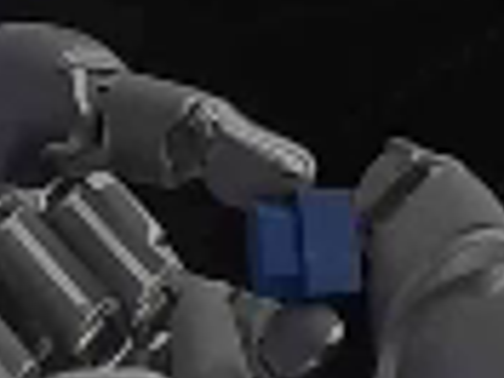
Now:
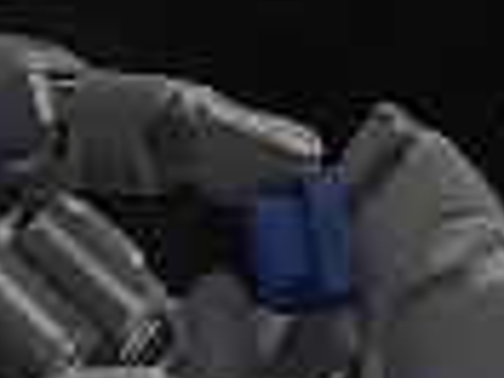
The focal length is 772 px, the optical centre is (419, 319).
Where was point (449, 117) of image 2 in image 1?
[468, 139]
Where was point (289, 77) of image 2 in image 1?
[316, 81]
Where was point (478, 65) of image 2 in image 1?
out of view
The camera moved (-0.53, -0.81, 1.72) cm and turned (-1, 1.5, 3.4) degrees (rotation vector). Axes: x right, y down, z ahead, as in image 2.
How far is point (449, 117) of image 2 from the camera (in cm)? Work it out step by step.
In image 1: (468, 139)
Lens distortion: too large to triangulate
Depth by eye ~ 99.3 cm
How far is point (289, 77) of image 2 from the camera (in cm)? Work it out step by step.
In image 1: (316, 81)
Lens distortion: too large to triangulate
Depth by eye ~ 95.6 cm
